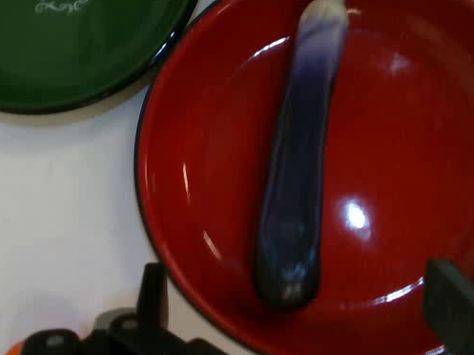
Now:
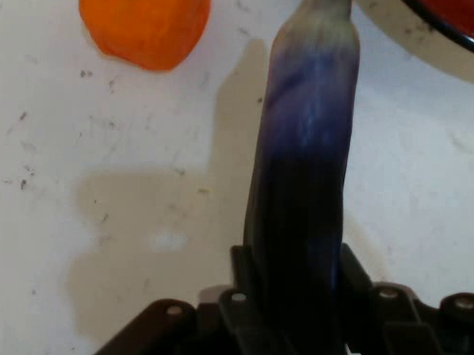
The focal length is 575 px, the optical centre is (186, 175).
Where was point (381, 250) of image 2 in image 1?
out of view
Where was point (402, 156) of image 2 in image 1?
out of view
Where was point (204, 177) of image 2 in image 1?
out of view
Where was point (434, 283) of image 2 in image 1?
out of view
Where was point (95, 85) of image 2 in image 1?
out of view
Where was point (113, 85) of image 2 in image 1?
out of view
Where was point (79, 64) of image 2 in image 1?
out of view
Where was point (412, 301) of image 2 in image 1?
on the gripper
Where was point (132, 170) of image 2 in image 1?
out of view
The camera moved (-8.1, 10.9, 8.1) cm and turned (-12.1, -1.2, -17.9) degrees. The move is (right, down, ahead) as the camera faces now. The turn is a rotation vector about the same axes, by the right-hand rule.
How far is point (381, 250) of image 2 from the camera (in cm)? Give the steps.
In image 1: out of view, so can't triangulate
Estimated depth ~ 29.5 cm
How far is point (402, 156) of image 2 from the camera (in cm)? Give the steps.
In image 1: out of view, so can't triangulate
Estimated depth ~ 29.3 cm
